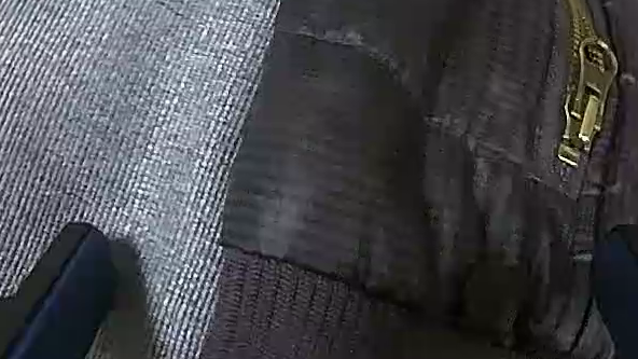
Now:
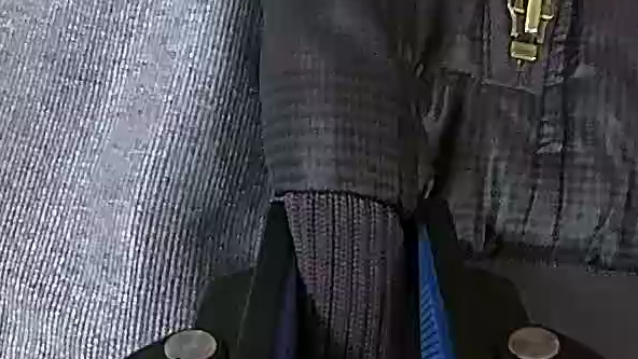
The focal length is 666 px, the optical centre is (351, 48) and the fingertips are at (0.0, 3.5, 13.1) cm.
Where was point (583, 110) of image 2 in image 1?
[612, 226]
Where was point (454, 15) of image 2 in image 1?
[514, 105]
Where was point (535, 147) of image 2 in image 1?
[570, 252]
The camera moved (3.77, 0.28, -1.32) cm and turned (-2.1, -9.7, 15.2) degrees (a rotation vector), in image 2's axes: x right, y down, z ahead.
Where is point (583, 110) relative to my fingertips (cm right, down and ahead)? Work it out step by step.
Match in image 1: (612, 226)
Lens distortion: too large to triangulate
Estimated depth ≈ 14.4 cm
Right of the camera ≈ 5.3 cm
Down from the camera ≈ 1.4 cm
Offset = (right, down, depth) - fingertips = (5.3, 1.4, 14.4) - (0.0, 3.5, 13.1) = (5.3, -2.1, 1.3) cm
Between the fingers? no
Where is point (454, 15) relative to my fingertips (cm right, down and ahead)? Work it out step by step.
Match in image 1: (514, 105)
Lens distortion: small
Without the rotation = (514, 105) rotated by (2.1, 9.7, -15.2) degrees = (645, 21)
Shift in x = 645 - 454 = 191 px
Pixels from centre = 645 - 351 = 294 px
Depth = (focal length · move right - pixels from centre · move ahead) / shift = (666 · 3.77 - 294 · (-1.32)) / 191 = (2510.82 - (-388.08)) / 191 = 2898.9 / 191 = 15.2 cm
Right of the camera = (x - centre x) · depth / focal length = (454 - 351) · 15.2 / 666 = 2.4 cm
Down from the camera = (y - centre y) · depth / focal length = (15 - 48) · 15.2 / 666 = -0.8 cm
Offset = (right, down, depth) - fingertips = (2.4, -0.8, 15.2) - (0.0, 3.5, 13.1) = (2.4, -4.3, 2.1) cm
Between the fingers? no
